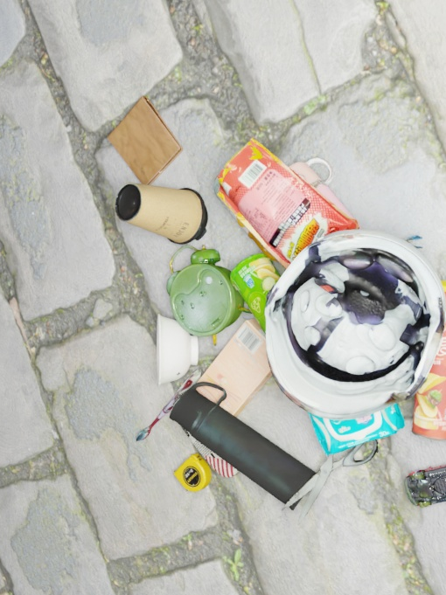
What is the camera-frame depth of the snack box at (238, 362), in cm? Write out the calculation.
Opposite edges: (263, 332), (210, 399)
Actual size across the view ≈ 13.8 cm
Size in pixels = √((263 − 210)² + (399 − 332)²) = 85 px
Focal length ≈ 800 px
Depth = focal length × actual size ÷ size in pixels = 800 × 13.8 ÷ 85 = 129.9 cm
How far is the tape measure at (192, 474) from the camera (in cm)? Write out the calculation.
Opposite edges: (181, 485), (207, 462)
Actual size across the view ≈ 5.9 cm
Size in pixels = √((207 − 181)² + (485 − 462)²) = 35 px
Depth = focal length × actual size ÷ size in pixels = 800 × 5.9 ÷ 35 = 134.9 cm
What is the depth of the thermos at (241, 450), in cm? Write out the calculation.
Opposite edges: (183, 393), (297, 491)
Actual size across the view ≈ 23.5 cm
Size in pixels = √((297 − 183)² + (491 − 393)²) = 150 px
Depth = focal length × actual size ÷ size in pixels = 800 × 23.5 ÷ 150 = 125.3 cm
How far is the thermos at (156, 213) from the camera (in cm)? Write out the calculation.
Opposite edges: (115, 210), (208, 218)
Actual size across the view ≈ 14.6 cm
Size in pixels = √((208 − 115)² + (218 − 210)²) = 93 px
Depth = focal length × actual size ÷ size in pixels = 800 × 14.6 ÷ 93 = 125.6 cm
